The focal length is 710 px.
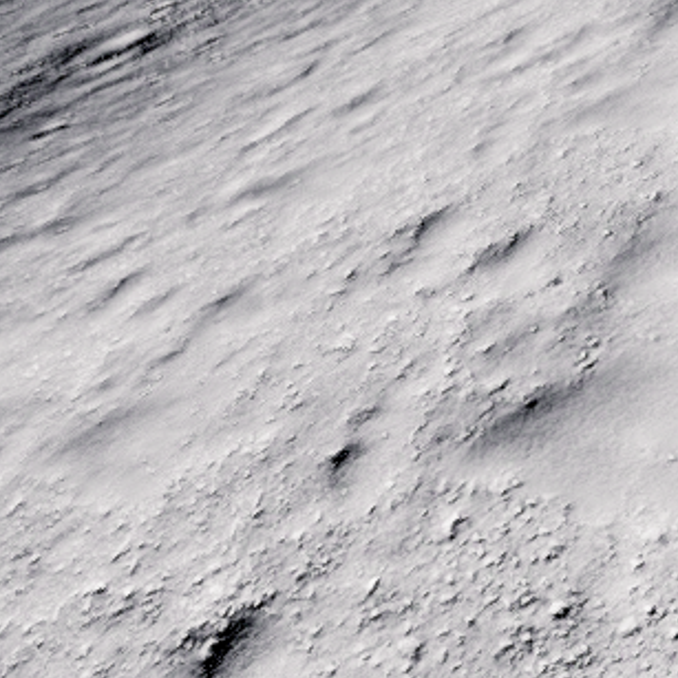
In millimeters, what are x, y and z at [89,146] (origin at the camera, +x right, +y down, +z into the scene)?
(-4589, -3526, 14244)

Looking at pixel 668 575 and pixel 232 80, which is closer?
pixel 668 575

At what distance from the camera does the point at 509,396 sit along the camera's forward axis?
465 centimetres

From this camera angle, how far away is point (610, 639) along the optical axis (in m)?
3.13

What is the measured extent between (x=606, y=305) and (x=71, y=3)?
2241 cm

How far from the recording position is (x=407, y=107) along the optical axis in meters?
9.40

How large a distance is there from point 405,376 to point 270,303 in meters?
2.20

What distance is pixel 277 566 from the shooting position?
4.41m

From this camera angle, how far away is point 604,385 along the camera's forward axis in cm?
435

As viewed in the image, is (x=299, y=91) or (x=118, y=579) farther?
(x=299, y=91)

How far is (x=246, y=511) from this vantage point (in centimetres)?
494

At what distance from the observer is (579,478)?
12.8 ft

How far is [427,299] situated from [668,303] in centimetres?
198

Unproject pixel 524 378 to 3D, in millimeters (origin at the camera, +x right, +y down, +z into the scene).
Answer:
(1282, 283, 4713)

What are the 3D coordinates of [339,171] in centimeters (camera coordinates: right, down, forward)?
(5, -199, 884)

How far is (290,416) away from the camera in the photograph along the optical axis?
5558 mm

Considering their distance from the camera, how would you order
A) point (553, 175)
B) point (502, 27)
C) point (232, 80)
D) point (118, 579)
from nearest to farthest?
point (118, 579)
point (553, 175)
point (502, 27)
point (232, 80)

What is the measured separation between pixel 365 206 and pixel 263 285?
4.66 feet

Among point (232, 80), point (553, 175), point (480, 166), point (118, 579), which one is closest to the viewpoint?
point (118, 579)

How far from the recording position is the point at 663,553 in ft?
10.9

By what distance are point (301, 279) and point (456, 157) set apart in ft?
7.17

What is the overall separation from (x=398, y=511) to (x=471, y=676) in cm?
120

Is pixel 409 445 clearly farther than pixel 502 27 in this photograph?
No
